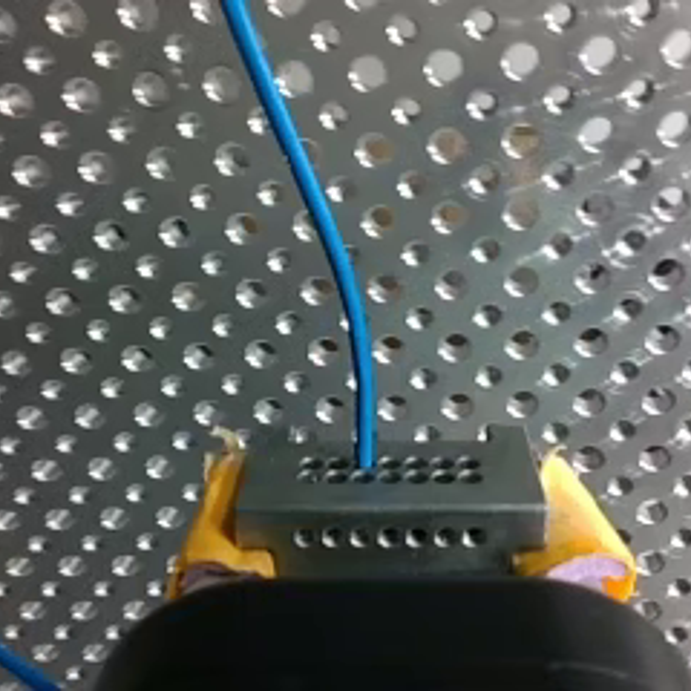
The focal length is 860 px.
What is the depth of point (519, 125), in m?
0.235
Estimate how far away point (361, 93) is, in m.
0.234
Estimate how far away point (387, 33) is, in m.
0.227
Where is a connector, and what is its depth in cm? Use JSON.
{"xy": [390, 482], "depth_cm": 12.3}
